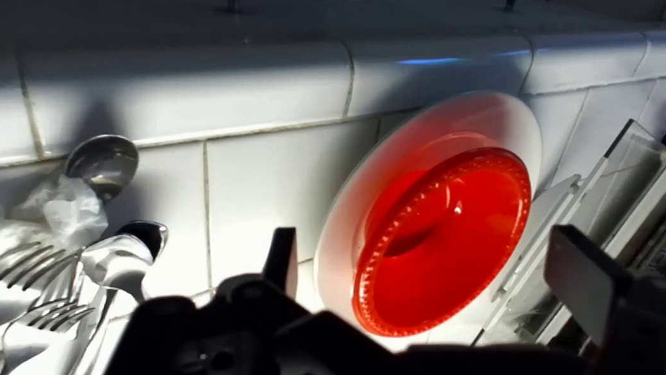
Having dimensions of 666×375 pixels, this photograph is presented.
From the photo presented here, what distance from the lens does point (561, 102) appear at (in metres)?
0.385

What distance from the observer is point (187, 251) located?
268 mm

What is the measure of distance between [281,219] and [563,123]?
268 millimetres

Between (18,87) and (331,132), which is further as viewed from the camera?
(331,132)

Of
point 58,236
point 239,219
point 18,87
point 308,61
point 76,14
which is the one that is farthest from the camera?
point 76,14

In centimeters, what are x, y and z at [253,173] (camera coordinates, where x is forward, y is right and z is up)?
(26.4, -4.5, 0.8)

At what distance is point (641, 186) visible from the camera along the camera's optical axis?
546 millimetres

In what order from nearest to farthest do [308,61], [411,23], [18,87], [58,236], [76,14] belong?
[18,87], [58,236], [308,61], [76,14], [411,23]

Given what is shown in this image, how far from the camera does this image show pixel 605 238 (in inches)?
22.32

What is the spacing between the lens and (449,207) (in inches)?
13.82

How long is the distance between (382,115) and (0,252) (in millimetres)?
209

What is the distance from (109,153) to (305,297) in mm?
184

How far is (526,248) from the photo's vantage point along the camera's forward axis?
1.426 ft

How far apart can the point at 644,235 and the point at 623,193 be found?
0.068 metres

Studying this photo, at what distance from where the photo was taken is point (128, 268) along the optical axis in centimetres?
24.5

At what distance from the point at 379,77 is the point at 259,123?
0.254ft

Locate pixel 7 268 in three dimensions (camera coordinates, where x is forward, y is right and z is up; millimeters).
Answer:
(212, -147, -37)

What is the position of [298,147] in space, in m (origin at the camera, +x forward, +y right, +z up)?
(0.271, -0.020, 0.023)

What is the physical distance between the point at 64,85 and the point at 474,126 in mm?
233

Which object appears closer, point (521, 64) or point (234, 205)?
point (234, 205)

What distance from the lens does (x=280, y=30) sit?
1.048ft

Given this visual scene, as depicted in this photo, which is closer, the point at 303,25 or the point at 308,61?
the point at 308,61

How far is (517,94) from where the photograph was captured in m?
0.349
